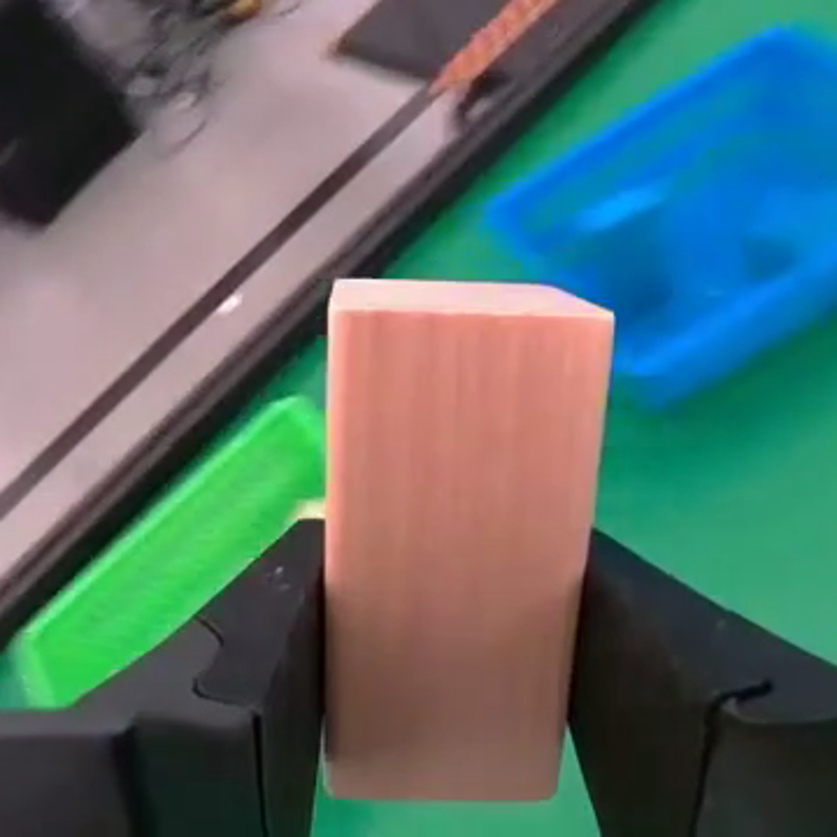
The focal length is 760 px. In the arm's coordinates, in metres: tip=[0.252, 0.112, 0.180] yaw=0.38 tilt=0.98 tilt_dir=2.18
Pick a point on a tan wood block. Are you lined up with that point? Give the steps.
Tan wood block: at (459, 535)
Going straight down, the gripper lands at: (447, 557)
Offset right in the image: about 0.008 m
Offset up in the image: about -0.010 m (measured parallel to the ground, though from here the point appears above the landing spot)
Image right, in the arm's axes = (cos(yaw), sin(yaw)) = (cos(0.38), sin(0.38)) = (0.929, 0.371)
Image up, in the arm's axes = (-sin(yaw), cos(yaw)) = (-0.371, 0.929)
Move = offset right * image right + offset up * image up = 0.008 * (0.929, 0.371) + (-0.010) * (-0.371, 0.929) = (0.011, -0.006) m
New position = tip + move = (0.252, 0.112) + (0.011, -0.006) = (0.263, 0.106) m
Length of the move = sqrt(0.011^2 + (-0.006)^2) = 0.013 m
Lined up (within 0.02 m)? 0.013 < 0.02, so yes
